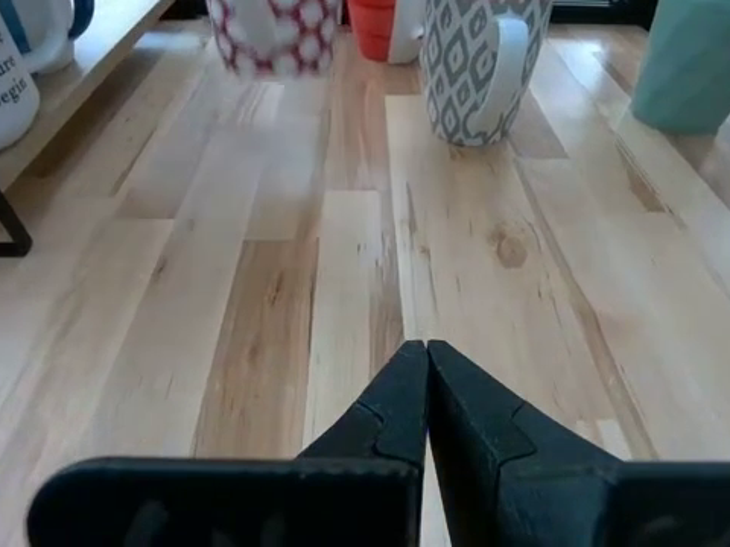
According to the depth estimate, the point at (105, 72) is 36.7cm from the camera.
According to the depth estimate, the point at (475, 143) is 36.1cm from the camera.
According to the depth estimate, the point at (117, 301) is 25.0cm from the camera.
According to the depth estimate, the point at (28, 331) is 23.6cm from the camera.
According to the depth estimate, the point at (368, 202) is 31.2cm from the camera.
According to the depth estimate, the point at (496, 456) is 5.9cm from the camera.
